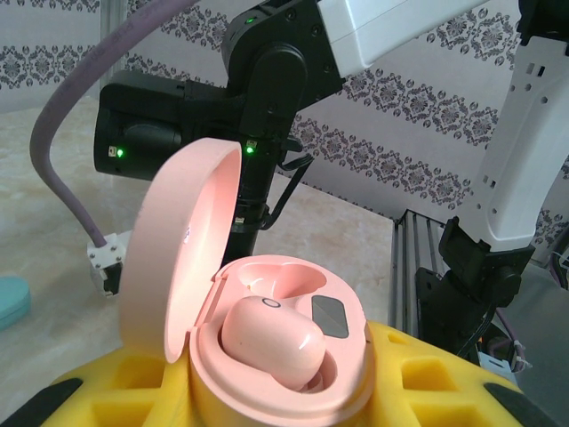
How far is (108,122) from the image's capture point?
21.4 cm

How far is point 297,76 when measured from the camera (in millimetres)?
205

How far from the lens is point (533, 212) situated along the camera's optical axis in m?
0.341

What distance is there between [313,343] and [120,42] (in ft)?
0.423

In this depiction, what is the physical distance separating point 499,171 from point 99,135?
34.2 cm

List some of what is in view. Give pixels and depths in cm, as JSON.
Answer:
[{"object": "pink charging case", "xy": [293, 374], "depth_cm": 6.9}]

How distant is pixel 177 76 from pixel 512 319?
0.779m

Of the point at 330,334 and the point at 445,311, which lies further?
the point at 445,311

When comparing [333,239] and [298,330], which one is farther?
[333,239]

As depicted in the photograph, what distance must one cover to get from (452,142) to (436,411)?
68.8 cm

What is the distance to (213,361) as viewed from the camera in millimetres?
70

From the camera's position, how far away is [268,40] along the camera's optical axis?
7.94 inches

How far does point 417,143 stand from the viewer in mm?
675

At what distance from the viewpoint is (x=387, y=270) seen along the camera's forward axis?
53.0cm

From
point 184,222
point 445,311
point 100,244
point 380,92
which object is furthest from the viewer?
point 380,92

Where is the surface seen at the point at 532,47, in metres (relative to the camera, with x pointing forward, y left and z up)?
(0.285, -0.209, 0.139)

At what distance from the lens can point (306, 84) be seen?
8.31 inches

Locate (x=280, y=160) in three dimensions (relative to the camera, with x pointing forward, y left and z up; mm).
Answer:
(263, -1, 42)
